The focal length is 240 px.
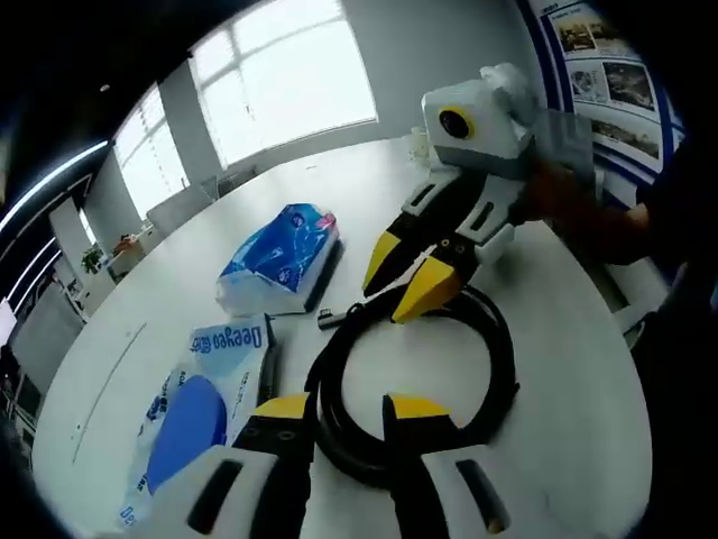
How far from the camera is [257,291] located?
188 millimetres

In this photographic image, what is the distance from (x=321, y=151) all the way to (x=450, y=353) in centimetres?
221.8

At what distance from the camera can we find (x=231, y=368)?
150mm

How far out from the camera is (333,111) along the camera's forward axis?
5.584ft

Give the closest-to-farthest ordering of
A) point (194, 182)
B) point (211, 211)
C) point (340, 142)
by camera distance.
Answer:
1. point (211, 211)
2. point (340, 142)
3. point (194, 182)

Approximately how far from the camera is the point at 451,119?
0.12m

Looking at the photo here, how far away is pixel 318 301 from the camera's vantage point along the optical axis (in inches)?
8.18

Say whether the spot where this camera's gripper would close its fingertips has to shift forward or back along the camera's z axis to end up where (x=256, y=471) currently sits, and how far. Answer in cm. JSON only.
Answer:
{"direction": "back", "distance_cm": 8.0}

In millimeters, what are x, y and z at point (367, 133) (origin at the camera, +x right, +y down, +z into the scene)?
(94, -1300, 1750)

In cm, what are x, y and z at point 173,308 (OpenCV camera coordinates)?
(-26.8, 3.5, 27.1)

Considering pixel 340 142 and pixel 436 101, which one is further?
pixel 340 142

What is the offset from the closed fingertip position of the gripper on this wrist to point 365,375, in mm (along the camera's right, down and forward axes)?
(8, 6, 16)

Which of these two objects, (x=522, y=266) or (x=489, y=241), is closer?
(x=489, y=241)

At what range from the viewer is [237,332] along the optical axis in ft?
0.53

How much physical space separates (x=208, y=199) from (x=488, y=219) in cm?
157.7

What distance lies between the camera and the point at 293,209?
0.26 m

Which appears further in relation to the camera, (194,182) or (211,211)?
(194,182)

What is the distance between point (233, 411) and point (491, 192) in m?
0.22

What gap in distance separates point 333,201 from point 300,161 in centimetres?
111.8

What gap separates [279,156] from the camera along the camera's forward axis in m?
2.00

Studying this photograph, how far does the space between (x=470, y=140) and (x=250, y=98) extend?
258.8 centimetres

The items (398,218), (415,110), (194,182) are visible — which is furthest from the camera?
(194,182)

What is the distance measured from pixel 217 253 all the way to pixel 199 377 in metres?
0.31

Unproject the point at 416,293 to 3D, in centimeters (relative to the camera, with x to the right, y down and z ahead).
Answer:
(3.5, 0.5, 13.7)

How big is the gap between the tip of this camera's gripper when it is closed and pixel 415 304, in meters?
0.06

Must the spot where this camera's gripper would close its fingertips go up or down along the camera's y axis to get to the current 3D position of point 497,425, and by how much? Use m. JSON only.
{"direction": "down", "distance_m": 0.024}

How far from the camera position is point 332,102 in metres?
1.65
